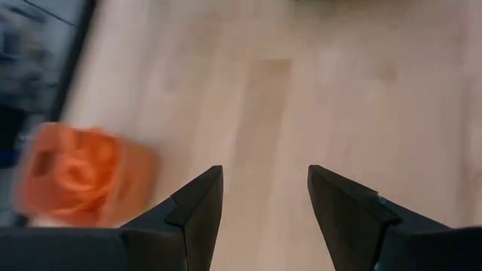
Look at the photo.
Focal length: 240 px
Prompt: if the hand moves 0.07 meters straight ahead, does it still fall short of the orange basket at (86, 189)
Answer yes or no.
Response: Yes.

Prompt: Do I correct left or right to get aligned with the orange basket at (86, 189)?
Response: It's left for the orange basket at (86, 189).

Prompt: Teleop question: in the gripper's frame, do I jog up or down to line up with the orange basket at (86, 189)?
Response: The gripper should go down.

